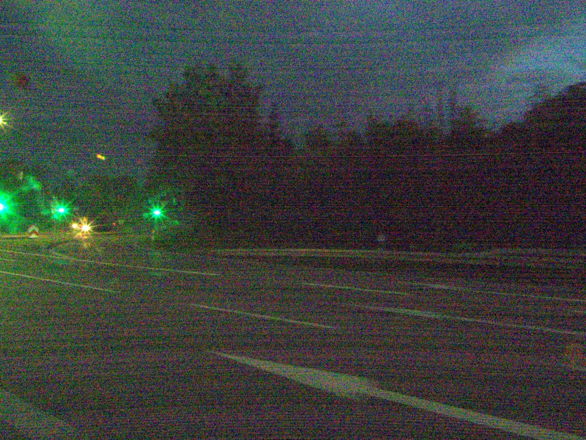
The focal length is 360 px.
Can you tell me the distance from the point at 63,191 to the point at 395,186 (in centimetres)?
6612

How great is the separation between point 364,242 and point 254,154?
37.6 feet

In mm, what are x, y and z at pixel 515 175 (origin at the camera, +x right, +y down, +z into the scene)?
(9000, -1711, 14587)

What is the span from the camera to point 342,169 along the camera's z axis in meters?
18.5

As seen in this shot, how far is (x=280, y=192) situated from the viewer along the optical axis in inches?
907

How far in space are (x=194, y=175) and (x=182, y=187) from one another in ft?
4.61

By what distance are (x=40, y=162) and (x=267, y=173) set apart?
57.5 meters

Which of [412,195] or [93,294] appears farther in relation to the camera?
[412,195]

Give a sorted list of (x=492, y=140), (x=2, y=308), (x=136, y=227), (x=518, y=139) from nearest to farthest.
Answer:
1. (x=2, y=308)
2. (x=518, y=139)
3. (x=492, y=140)
4. (x=136, y=227)

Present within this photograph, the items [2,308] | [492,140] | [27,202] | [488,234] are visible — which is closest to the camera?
[2,308]

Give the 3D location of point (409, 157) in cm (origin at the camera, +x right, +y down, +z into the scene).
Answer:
(520, -269, 1613)

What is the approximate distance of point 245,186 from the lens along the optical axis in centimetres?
2488

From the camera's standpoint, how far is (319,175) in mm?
20376

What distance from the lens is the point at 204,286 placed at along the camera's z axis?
9128mm

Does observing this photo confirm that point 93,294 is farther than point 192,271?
No

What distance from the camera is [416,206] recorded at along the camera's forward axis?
16.8 metres

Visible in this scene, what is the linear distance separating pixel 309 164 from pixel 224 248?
7.50 metres

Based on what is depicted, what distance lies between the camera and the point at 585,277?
11909 millimetres

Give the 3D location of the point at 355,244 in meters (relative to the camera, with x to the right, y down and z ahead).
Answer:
(3.27, 1.22, 18.67)

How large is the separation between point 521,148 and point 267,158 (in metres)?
17.8

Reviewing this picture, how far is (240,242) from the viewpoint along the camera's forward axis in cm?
2308

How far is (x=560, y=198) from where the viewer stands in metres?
13.5

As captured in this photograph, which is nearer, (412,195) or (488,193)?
(488,193)
